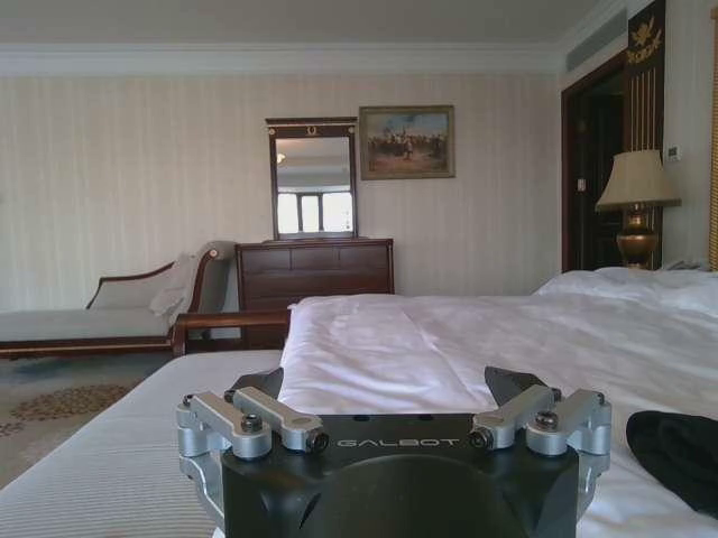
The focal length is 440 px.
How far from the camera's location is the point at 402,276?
3808 millimetres

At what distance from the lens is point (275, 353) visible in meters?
1.642

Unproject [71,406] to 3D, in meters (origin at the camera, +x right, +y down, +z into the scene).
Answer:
(-1.621, 0.731, 2.451)

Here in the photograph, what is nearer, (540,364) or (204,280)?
(540,364)

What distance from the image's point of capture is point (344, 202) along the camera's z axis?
12.126 ft

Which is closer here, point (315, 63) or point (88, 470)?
point (88, 470)

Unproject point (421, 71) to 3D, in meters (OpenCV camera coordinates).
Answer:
(0.502, -1.718, 3.702)

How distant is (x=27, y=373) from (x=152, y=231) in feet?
4.408

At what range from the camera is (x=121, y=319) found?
3013 mm

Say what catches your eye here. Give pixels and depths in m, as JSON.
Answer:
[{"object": "shirt", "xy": [678, 453], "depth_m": 0.396}]

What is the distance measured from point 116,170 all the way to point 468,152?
2930 millimetres

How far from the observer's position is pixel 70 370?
10.326 ft

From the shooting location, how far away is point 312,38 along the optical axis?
11.372 ft

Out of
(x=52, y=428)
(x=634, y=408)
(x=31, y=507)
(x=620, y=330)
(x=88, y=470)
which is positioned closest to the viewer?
(x=634, y=408)

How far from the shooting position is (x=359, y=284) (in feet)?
10.819

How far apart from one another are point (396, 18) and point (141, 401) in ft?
10.286

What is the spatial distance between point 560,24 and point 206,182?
10.044 ft

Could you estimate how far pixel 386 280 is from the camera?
3.313 m
